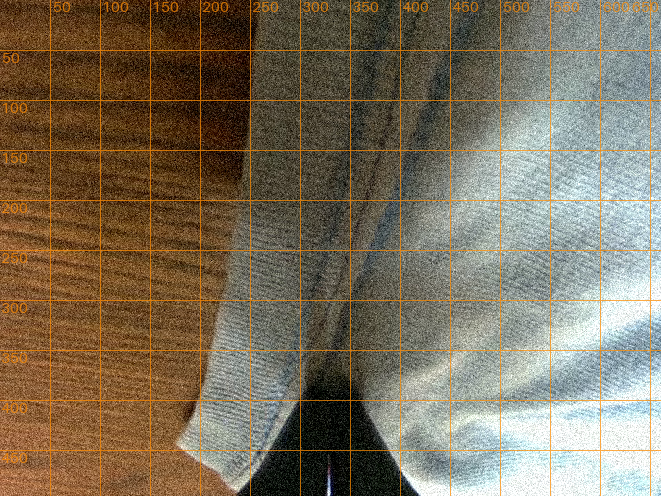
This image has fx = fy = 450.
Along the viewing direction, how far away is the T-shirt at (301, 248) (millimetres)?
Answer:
76 mm.
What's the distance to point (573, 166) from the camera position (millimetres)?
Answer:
60 mm.
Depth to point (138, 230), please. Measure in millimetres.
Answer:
76 mm.
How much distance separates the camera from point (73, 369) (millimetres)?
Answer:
111 mm.
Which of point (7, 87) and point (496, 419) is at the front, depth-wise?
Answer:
Point (7, 87).
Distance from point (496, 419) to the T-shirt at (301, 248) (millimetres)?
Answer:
62 mm.
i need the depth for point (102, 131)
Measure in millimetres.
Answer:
64 mm.
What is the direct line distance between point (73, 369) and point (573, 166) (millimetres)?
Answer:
117 mm.
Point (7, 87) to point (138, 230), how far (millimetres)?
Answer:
27 mm.
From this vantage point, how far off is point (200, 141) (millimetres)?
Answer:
63 mm.
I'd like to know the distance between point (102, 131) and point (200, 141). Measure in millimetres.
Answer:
15 mm.
